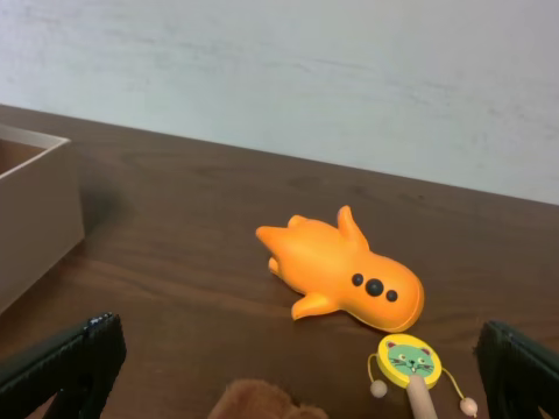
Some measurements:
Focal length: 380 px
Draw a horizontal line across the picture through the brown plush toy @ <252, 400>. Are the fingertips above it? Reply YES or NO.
YES.
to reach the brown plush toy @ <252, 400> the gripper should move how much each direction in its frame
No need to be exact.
Left 0.02 m; down 0.10 m; forward 0.06 m.
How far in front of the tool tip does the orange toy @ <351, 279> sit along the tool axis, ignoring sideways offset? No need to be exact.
Approx. 0.18 m.
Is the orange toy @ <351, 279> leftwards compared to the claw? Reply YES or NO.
NO.
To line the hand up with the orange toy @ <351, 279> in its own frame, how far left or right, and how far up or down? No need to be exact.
Right 0.04 m; down 0.11 m.
